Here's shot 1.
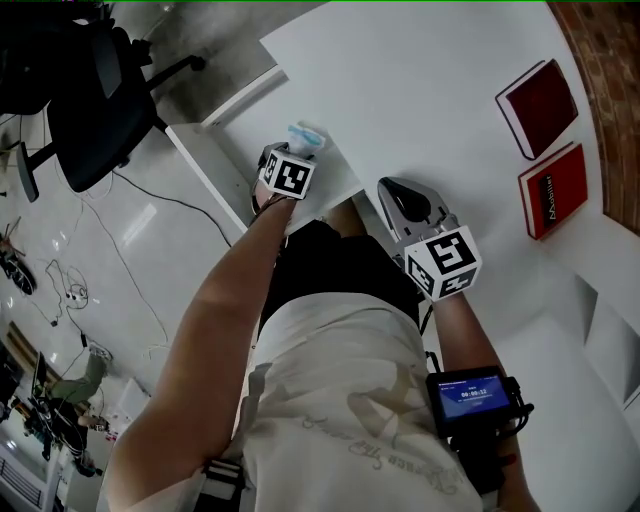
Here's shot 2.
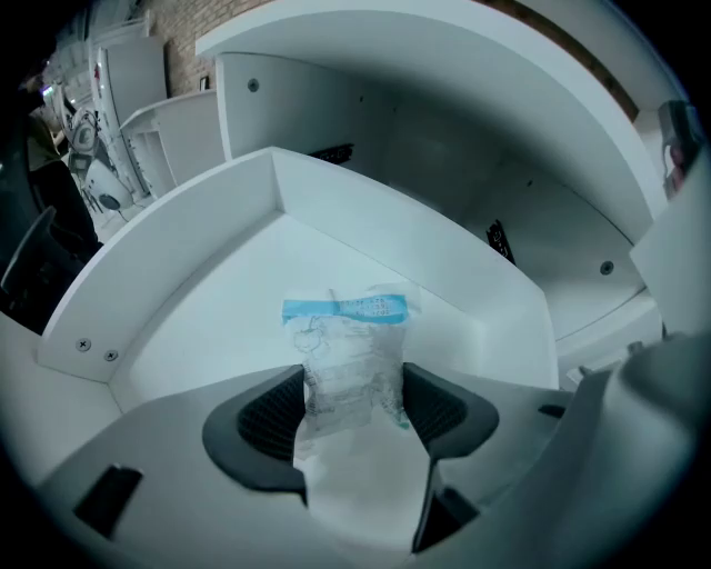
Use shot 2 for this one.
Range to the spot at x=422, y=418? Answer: The depth is 6.8cm.
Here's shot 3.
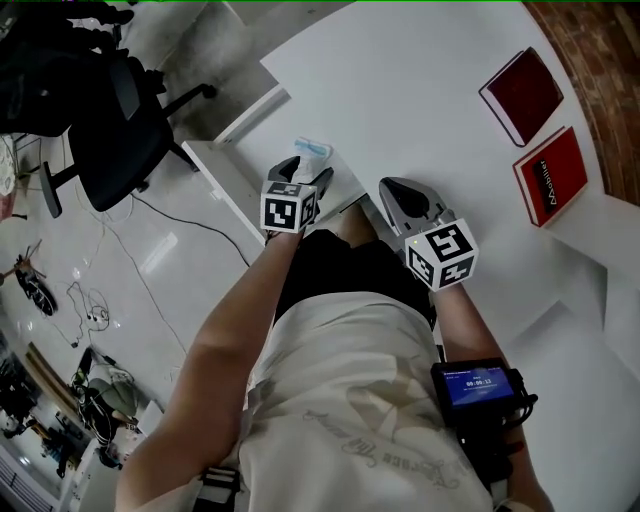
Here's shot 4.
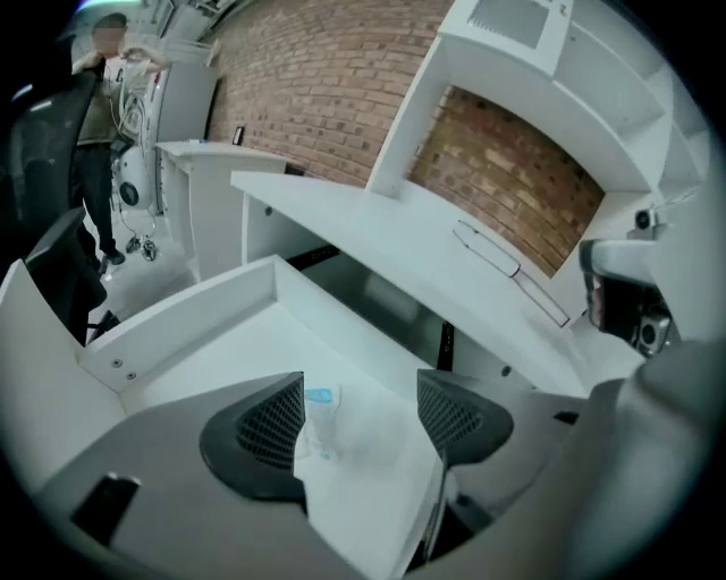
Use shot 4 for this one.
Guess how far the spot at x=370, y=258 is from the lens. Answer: It's 11.9cm away.
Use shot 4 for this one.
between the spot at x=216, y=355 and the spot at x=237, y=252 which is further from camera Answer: Probably the spot at x=237, y=252.
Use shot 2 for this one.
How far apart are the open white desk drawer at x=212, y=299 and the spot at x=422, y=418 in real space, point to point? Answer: Straight line: 18.3cm.
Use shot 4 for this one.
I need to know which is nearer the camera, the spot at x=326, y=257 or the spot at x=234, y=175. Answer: the spot at x=234, y=175
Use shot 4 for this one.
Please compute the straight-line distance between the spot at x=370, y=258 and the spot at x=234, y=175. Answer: It comes to 19.5cm.
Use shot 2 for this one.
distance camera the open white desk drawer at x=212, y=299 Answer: Depth: 12.8cm.
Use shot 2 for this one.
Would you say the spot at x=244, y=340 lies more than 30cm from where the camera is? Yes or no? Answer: No.
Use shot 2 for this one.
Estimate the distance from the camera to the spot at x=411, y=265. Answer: 16.9cm or so.
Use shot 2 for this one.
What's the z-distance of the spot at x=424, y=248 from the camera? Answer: It's 15.0cm away.
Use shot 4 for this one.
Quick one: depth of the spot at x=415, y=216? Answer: 40.1cm, roughly.
